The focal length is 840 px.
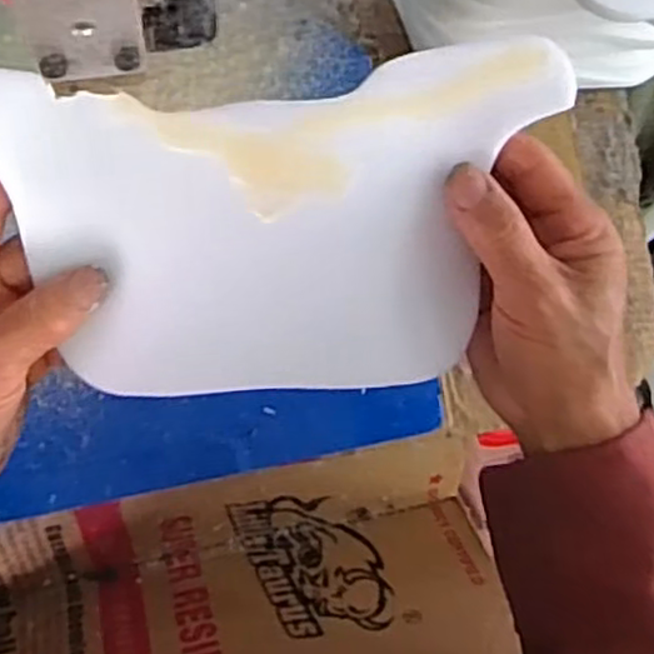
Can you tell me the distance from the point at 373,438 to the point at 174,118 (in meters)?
0.267

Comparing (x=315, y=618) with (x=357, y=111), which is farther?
(x=315, y=618)

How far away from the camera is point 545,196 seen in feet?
1.185

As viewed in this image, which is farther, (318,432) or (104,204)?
(318,432)

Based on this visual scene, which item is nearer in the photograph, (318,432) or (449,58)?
(449,58)

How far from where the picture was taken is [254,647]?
52.1cm

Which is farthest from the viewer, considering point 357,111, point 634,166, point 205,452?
point 634,166

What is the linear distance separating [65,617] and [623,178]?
1.589 ft

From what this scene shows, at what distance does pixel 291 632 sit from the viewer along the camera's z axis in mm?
531

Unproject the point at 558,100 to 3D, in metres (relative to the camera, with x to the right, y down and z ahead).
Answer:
(0.094, -0.092, 0.355)

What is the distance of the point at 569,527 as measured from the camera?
14.68 inches

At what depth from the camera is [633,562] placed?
0.361 m

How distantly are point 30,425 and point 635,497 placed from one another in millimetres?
342

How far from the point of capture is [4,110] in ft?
1.065

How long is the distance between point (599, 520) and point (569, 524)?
0.014 m

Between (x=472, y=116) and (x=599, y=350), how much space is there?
0.108 m

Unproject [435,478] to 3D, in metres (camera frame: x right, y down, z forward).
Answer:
(0.077, 0.108, 0.603)

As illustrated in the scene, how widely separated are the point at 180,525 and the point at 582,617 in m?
0.304

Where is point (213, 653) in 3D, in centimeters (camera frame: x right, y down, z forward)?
(-7.2, 20.5, 51.7)

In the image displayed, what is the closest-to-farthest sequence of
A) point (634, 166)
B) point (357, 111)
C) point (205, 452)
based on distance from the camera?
1. point (357, 111)
2. point (205, 452)
3. point (634, 166)

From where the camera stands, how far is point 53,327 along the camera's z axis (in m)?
0.336

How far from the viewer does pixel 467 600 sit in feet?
1.799

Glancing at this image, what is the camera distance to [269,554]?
58.6 centimetres
